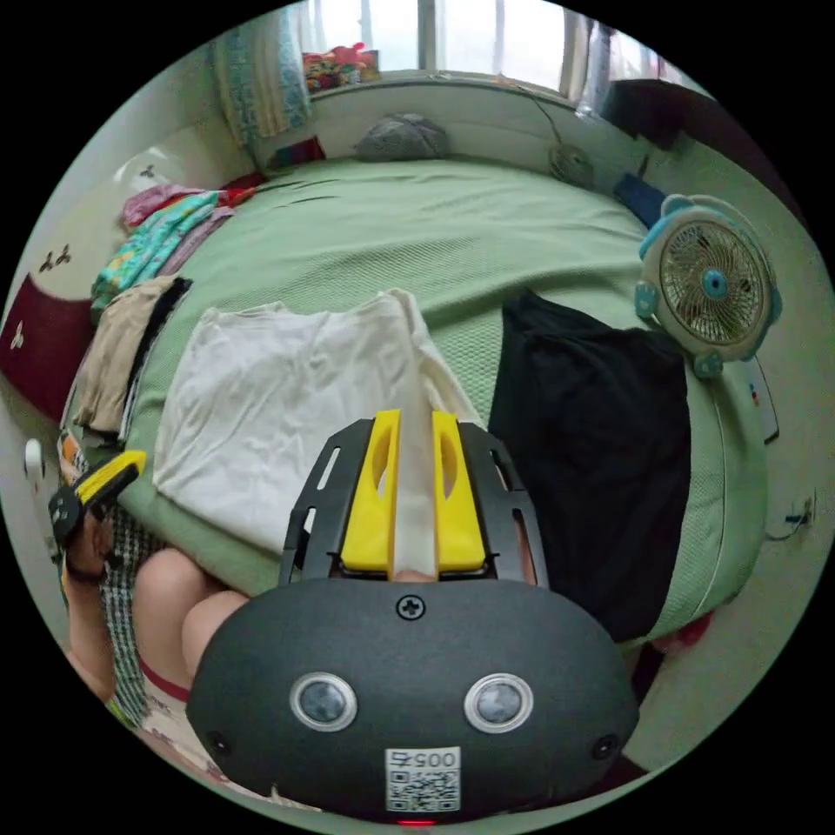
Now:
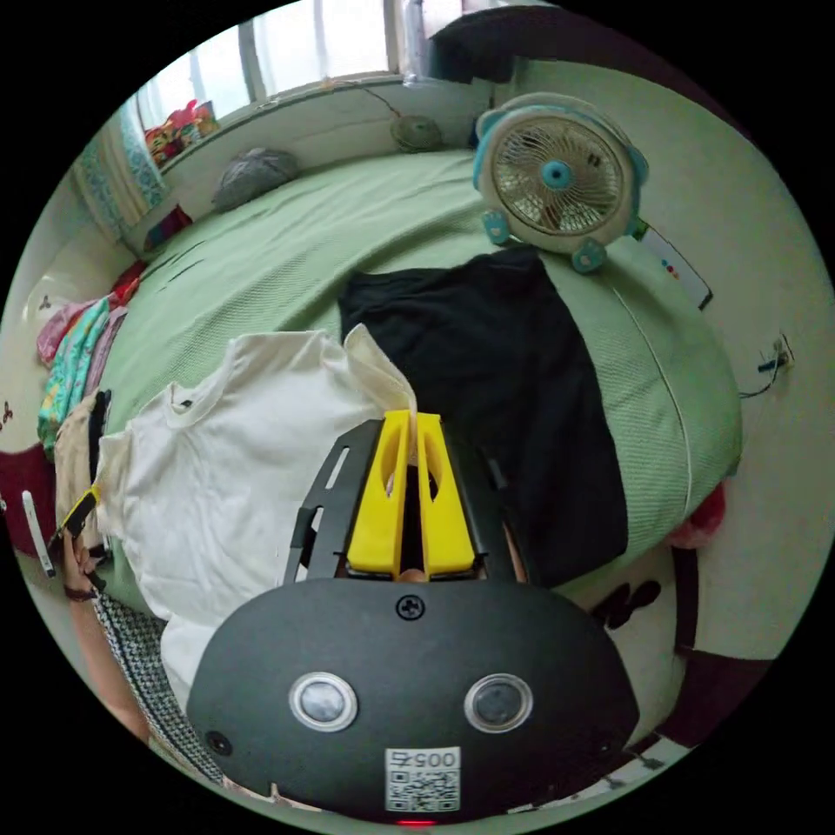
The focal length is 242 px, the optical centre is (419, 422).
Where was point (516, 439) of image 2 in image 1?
[625, 514]
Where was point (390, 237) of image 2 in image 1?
[560, 268]
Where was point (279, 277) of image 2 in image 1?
[433, 252]
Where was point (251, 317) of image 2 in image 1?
[394, 278]
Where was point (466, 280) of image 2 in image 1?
[625, 348]
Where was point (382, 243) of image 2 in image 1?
[552, 269]
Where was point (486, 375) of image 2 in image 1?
[622, 447]
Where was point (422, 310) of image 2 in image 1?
[587, 360]
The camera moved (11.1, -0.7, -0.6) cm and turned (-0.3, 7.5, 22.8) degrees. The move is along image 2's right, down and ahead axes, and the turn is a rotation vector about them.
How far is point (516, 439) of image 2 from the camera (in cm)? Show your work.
In image 1: (625, 514)
Lens distortion: too large to triangulate
Estimated depth ~ 21.2 cm
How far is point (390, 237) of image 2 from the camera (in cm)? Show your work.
In image 1: (560, 268)
Lens distortion: too large to triangulate
Estimated depth ~ 30.7 cm
